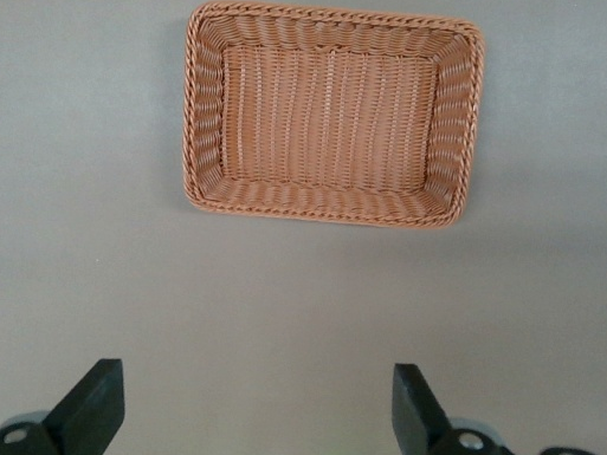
<question>which is deeper pixel <559, 301> or pixel <348, 25></question>
<answer>pixel <559, 301></answer>
<question>which is deeper pixel <169, 207> or pixel <449, 34></question>
<answer>pixel <169, 207></answer>
<question>Along the viewing direction, how far away is pixel <323, 283>, in inches?</question>
<answer>25.3</answer>
<question>What's the range from the camera to pixel <341, 325>, in inches?</question>
<answer>25.9</answer>
<question>Please give distance of pixel <341, 325> from pixel <559, 301>. Report lengths in inches.</question>
<answer>12.1</answer>
